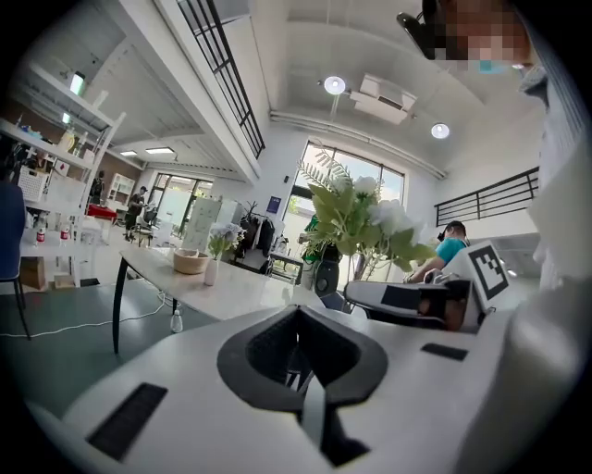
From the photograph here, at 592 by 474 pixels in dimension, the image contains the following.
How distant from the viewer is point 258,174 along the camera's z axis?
3.72 meters

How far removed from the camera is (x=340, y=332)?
0.06 meters

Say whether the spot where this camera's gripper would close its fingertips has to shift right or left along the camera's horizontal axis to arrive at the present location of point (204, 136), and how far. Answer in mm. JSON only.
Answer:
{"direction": "left", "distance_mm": 1679}

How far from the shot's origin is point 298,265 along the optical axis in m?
3.09

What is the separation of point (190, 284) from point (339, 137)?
16.936ft

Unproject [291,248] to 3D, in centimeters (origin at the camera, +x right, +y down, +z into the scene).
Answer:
(-8.6, 31.6, 379.3)

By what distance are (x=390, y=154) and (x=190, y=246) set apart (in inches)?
270.12

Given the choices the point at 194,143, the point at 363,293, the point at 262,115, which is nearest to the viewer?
the point at 363,293

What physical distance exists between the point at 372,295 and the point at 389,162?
5.46m

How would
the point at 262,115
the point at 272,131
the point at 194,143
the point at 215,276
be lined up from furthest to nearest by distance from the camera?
the point at 272,131 > the point at 262,115 > the point at 194,143 > the point at 215,276

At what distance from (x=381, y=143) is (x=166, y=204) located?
7.56 metres

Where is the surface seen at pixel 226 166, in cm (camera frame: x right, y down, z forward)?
(-202.6, -209.2, 362.6)

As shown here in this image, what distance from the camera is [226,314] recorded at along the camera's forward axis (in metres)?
0.44

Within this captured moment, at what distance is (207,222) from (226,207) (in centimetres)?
65.1

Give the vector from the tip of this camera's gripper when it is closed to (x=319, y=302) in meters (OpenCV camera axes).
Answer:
(0.151, 0.370, 0.741)

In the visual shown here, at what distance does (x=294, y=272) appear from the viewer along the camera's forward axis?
3.17 meters

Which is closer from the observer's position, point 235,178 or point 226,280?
point 226,280

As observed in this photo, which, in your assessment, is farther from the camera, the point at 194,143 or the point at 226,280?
the point at 194,143

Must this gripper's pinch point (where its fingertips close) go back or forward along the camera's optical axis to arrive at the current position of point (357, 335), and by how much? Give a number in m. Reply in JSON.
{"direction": "back", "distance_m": 0.049}

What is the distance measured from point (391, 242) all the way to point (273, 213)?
3737 millimetres

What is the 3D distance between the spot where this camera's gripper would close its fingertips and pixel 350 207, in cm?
13.1

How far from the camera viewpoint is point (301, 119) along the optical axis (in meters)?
3.64

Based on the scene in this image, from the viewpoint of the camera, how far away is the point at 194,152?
2.98m

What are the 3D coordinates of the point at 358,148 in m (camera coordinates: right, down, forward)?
(2.030, -2.835, 3.818)

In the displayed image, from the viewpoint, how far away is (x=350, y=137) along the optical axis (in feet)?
12.38

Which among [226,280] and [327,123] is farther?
[327,123]

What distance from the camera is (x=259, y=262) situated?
3.39 meters
